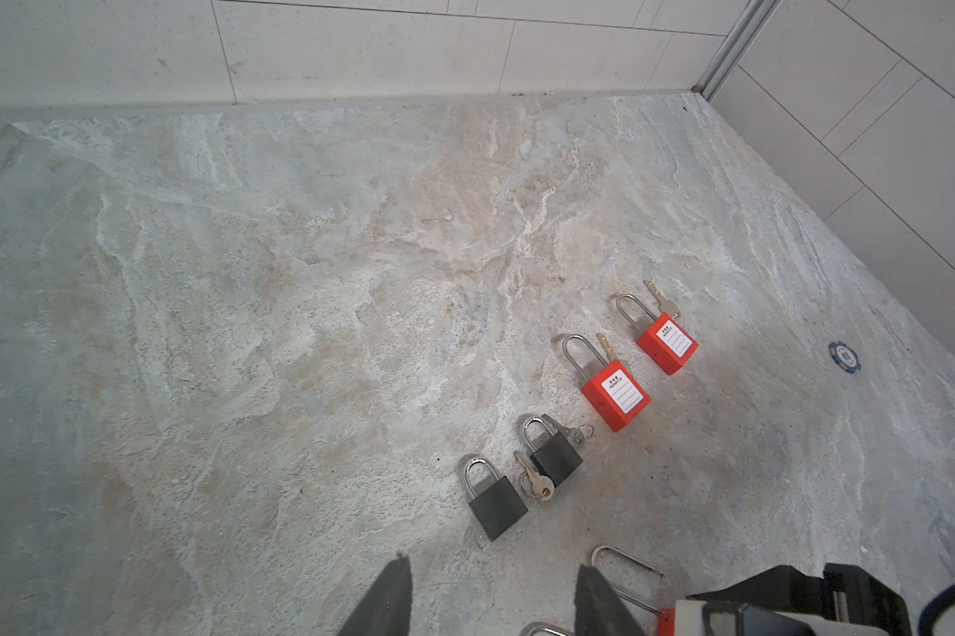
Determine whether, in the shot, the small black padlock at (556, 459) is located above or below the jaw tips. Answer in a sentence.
In the shot, the small black padlock at (556, 459) is above the jaw tips.
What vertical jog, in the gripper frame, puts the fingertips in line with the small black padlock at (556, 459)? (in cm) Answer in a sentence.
In the gripper frame, the vertical correction needed to align with the small black padlock at (556, 459) is 11.9 centimetres down.
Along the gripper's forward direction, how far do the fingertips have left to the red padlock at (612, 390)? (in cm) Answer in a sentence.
In the pointing direction, the distance still to close between the jaws and the red padlock at (612, 390) is 22.4 centimetres.
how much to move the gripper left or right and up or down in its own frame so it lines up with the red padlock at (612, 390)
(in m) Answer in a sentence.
In the gripper's frame, pointing the fingers straight at the red padlock at (612, 390) calls for a shift of 0.106 metres right and 0.093 metres down.
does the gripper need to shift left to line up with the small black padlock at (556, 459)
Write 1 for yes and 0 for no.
0
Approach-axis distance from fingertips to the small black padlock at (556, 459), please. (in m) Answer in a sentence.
Ignoring sideways offset, the small black padlock at (556, 459) is ahead of the fingertips along the tool axis by 0.174 metres.
